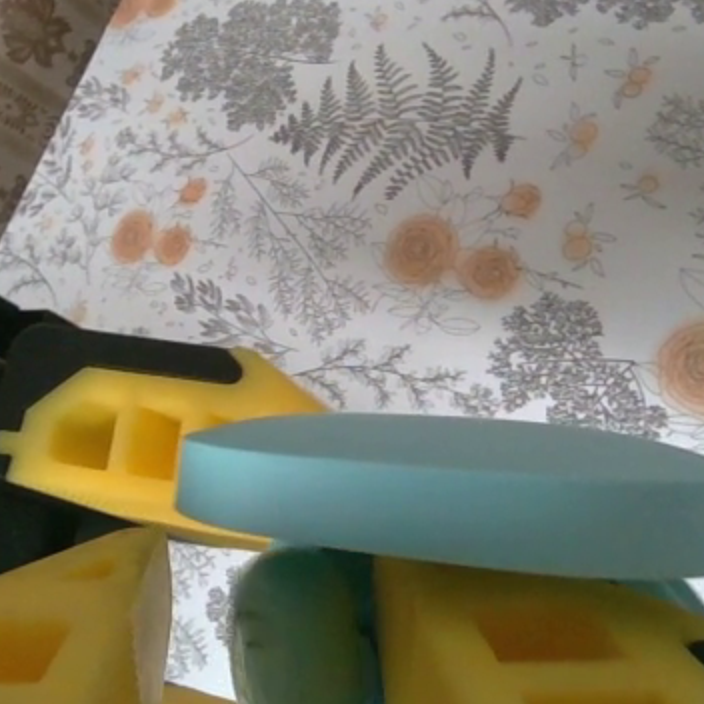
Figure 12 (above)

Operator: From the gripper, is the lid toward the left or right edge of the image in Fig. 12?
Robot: Right
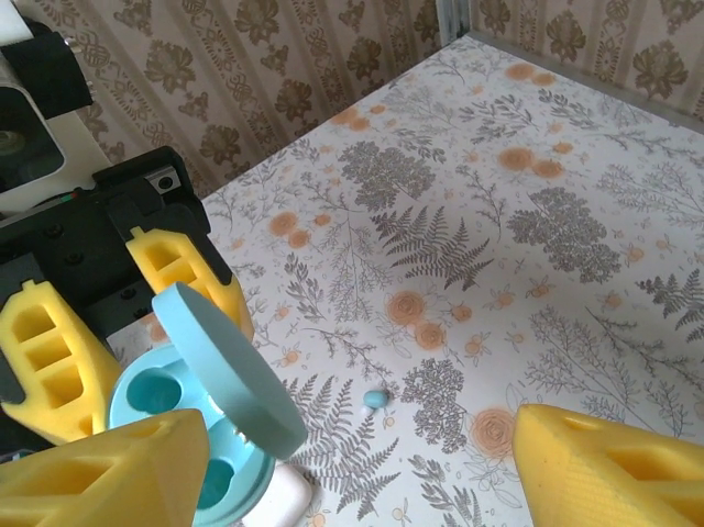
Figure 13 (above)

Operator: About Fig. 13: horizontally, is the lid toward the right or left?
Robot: Left
